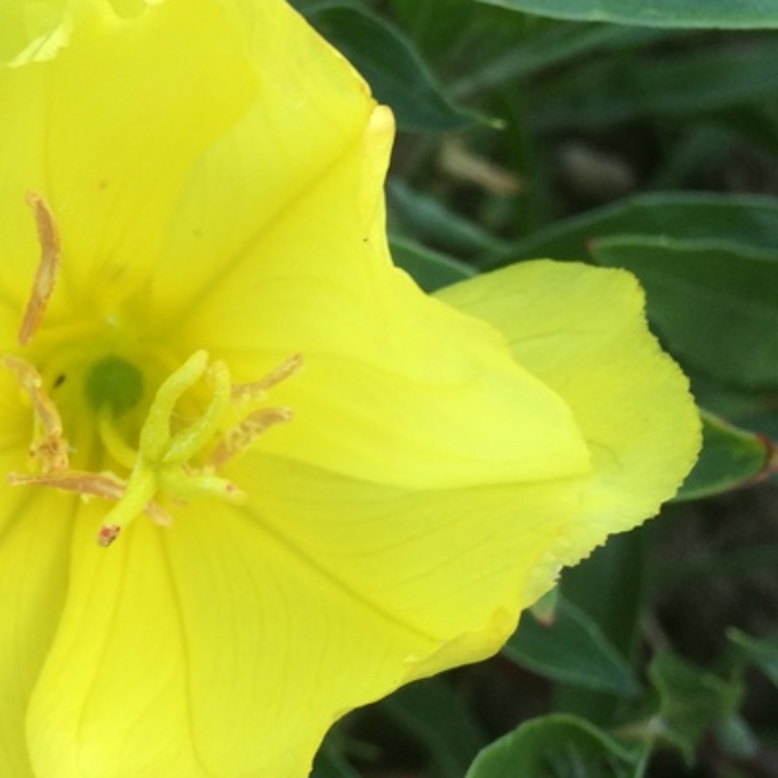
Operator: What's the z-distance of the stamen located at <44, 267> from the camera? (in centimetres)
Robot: 21.7
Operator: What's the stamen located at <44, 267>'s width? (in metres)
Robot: 0.002
